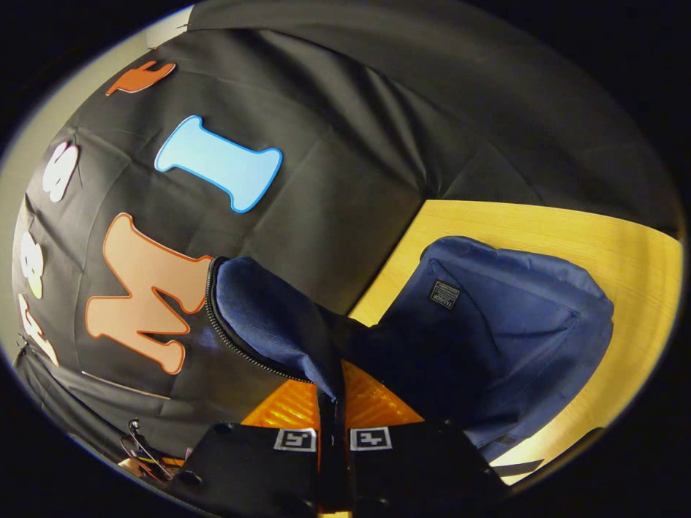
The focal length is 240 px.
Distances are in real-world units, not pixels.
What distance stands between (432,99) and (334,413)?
0.674m

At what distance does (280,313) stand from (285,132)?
45.0cm

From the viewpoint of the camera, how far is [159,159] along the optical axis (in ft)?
1.045

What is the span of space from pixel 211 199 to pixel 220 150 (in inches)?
4.63

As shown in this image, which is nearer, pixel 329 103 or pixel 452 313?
pixel 452 313

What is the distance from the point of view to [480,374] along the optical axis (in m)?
0.184

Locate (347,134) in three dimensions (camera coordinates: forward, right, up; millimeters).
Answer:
(446, 9, 314)

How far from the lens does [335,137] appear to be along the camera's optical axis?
440 mm

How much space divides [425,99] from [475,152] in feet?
0.668

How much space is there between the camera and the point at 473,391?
175 millimetres

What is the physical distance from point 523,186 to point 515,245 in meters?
0.380

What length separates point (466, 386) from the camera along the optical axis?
0.183 meters

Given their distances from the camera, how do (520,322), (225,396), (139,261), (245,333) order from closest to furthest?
(245,333), (520,322), (139,261), (225,396)

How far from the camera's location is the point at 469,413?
15.7 centimetres

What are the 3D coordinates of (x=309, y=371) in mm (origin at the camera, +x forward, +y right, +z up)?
(98, -16, -61)

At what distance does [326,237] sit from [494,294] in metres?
0.359

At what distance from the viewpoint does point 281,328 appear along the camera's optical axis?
10.5 centimetres

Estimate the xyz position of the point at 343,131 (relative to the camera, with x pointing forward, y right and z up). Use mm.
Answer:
(441, 0, 321)

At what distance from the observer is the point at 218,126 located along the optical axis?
0.354 m

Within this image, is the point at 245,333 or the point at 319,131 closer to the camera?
the point at 245,333

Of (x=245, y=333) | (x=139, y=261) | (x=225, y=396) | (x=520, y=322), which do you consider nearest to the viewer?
(x=245, y=333)

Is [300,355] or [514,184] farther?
[514,184]

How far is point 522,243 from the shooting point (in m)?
0.280
